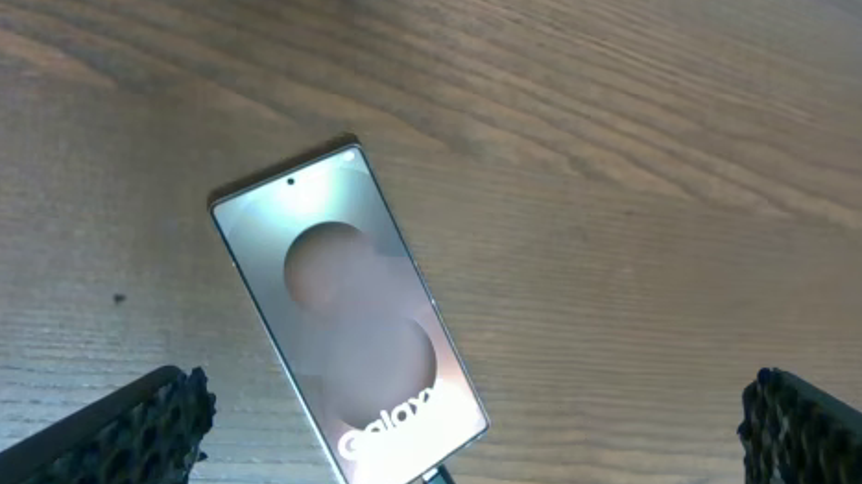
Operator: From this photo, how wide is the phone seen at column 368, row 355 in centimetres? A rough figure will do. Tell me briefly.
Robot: Maybe 8 cm.
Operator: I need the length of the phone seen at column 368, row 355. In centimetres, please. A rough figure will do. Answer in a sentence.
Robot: It's about 17 cm long.
